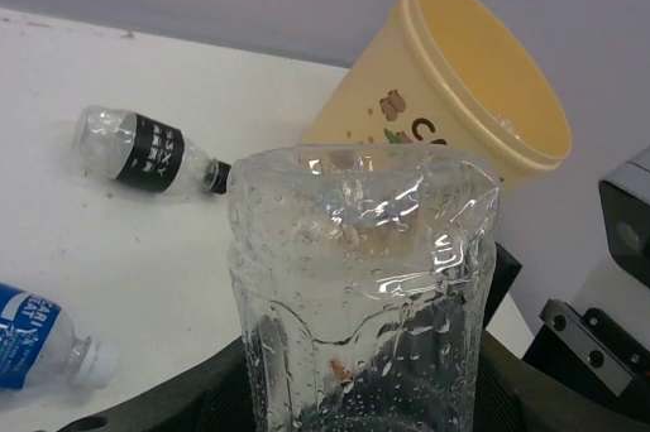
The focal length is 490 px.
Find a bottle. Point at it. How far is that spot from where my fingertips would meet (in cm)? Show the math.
Where the fingertips would meet: pixel (363, 355), depth ≈ 14.8 cm
Bottle: pixel (125, 147), depth ≈ 40.6 cm
Ahead = object depth - fingertip depth = 40.6 - 14.8 = 25.8 cm
Right of the fingertips ≈ -21.3 cm
Down from the fingertips ≈ -13.0 cm
Straight-line distance = √(ahead² + right² + down²) = √(25.8² + (-21.3)² + (-13.0)²) = 35.9 cm
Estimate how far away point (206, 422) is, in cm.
9.2
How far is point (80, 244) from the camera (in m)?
0.397
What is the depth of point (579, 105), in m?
0.719
